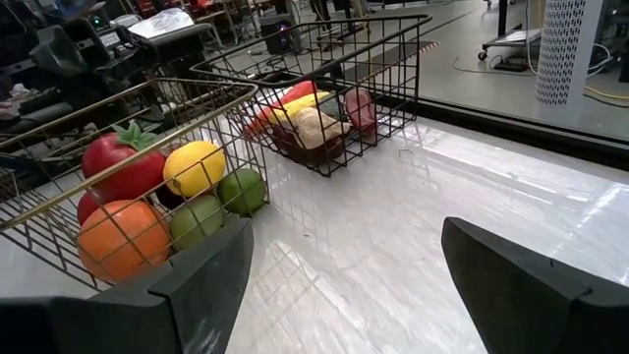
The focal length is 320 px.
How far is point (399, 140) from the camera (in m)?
0.399
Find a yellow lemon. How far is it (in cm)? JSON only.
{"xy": [198, 155], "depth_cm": 30.7}
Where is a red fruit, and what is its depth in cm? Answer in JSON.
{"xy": [116, 146], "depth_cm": 29.7}
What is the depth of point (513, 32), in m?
2.923
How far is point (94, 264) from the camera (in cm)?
25.8
